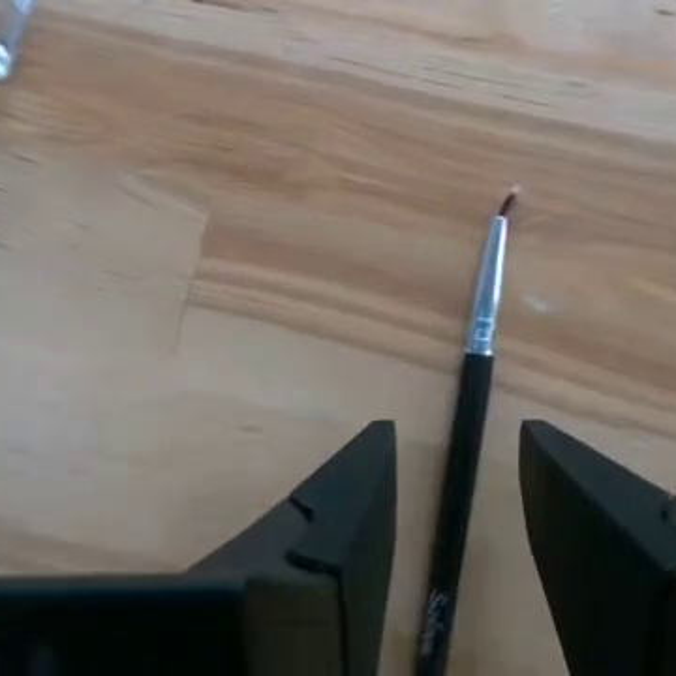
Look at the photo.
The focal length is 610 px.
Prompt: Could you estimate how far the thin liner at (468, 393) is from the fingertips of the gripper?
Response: Around 1.7 centimetres, I'd say.

